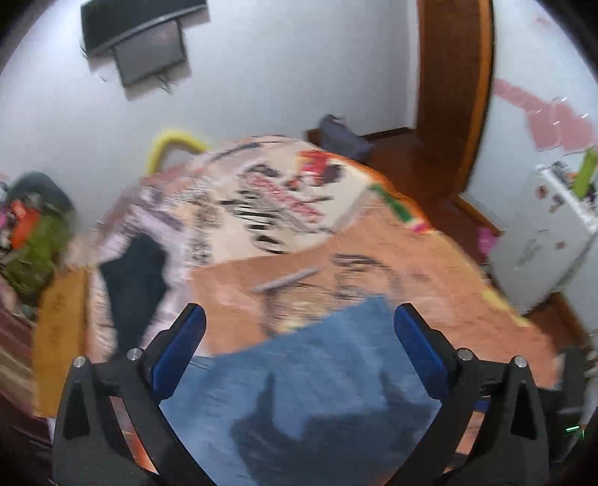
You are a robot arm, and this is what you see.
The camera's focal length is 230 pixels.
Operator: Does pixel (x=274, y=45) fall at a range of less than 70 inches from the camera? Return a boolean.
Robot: True
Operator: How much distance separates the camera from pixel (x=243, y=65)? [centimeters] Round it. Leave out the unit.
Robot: 108
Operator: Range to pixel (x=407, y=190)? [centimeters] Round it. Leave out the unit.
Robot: 137
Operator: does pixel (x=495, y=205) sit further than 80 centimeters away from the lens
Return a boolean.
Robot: True
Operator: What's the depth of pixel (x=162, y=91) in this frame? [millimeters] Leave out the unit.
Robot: 950
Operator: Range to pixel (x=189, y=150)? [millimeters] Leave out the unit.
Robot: 1276
